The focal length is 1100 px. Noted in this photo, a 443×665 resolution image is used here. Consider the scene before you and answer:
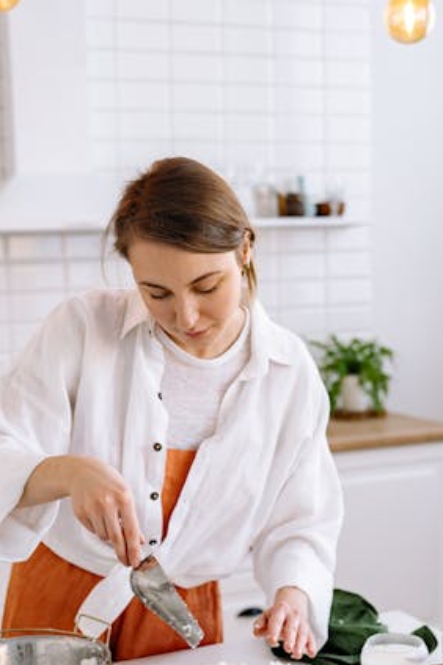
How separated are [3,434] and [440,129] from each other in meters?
3.18

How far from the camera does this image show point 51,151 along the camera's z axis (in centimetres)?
365

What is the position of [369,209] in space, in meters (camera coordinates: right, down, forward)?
(0.59, -0.48, 4.45)

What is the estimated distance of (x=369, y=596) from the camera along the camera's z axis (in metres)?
3.83

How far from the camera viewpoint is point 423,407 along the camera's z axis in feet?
15.1

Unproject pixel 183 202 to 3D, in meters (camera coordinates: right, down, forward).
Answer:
(-0.06, -0.21, 1.78)

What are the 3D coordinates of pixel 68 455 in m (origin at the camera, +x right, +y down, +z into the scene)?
(-0.24, 0.19, 1.74)

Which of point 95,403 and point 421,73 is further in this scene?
point 421,73

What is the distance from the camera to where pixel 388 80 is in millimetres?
4471

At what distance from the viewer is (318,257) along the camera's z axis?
4352mm

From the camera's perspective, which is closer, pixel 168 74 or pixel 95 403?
pixel 95 403

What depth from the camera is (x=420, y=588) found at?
12.9 ft

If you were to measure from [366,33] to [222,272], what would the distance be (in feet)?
9.02

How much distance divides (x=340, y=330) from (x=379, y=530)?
2.98 feet

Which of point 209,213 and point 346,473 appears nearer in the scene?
point 209,213

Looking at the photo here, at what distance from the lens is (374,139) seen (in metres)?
4.47

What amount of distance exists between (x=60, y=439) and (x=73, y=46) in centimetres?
211

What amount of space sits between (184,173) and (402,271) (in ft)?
9.35

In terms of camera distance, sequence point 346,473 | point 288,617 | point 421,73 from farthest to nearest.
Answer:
point 421,73 → point 346,473 → point 288,617

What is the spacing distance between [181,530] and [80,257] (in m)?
2.16

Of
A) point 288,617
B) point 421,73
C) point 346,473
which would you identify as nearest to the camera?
point 288,617

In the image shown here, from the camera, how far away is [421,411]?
4.60 metres

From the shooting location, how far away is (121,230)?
6.21ft
